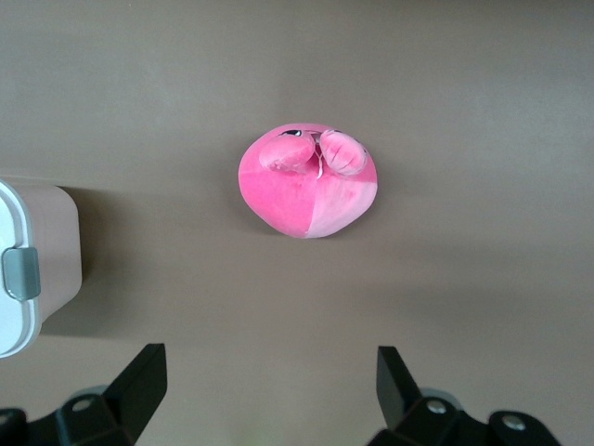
Question: Quick one: depth of point (x=307, y=278)? Use a full sentence.
Answer: Measured from the camera, point (x=307, y=278) is 58.0 centimetres away.

Question: is the toy at (x=306, y=186) further away than 20 centimetres from cam
Return a boolean.
Answer: true

Question: I'd like the distance from the camera to point (x=43, y=196). Use a full sentence.
Answer: Relative to the camera, point (x=43, y=196) sits at a depth of 48.6 centimetres.

Question: Looking at this photo, what's the depth of point (x=418, y=180)? Use a full sentence.
Answer: The distance from the camera to point (x=418, y=180) is 54.6 centimetres.

Question: Is it the case that point (x=274, y=226) lies farther from the camera than point (x=484, y=300)? Return a boolean.
Answer: false

Question: Does the box at (x=32, y=269) sit beyond the 23 centimetres mark from the camera? Return a boolean.
Answer: true

